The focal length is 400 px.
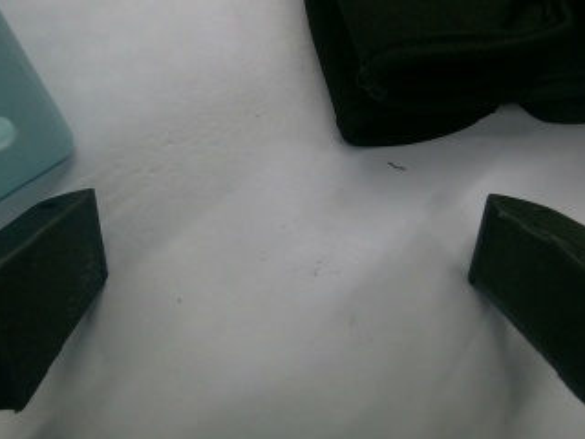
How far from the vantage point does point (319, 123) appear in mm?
118

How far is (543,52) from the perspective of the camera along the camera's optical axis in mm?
99

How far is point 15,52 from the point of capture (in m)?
0.07

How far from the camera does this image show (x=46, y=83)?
116mm

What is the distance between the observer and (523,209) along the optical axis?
0.08 metres

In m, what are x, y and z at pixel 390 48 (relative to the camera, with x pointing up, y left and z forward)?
(0.037, -0.021, 0.087)

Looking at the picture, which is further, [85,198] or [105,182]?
[105,182]

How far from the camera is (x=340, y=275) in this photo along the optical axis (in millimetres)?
99

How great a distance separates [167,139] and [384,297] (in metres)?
0.07

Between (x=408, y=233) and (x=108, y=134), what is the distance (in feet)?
0.29

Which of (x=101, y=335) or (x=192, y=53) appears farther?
(x=192, y=53)

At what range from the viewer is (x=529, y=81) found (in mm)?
102

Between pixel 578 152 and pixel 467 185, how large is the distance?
0.04 m

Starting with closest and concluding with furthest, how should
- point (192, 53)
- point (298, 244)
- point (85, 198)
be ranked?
point (85, 198)
point (298, 244)
point (192, 53)

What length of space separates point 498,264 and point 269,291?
4.9 centimetres

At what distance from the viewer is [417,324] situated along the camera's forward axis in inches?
3.77

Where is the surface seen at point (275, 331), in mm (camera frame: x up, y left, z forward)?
(-26, 4, 92)

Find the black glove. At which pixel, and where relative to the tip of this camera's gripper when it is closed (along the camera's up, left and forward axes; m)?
(478, 64), offset (0.038, -0.041, -0.017)
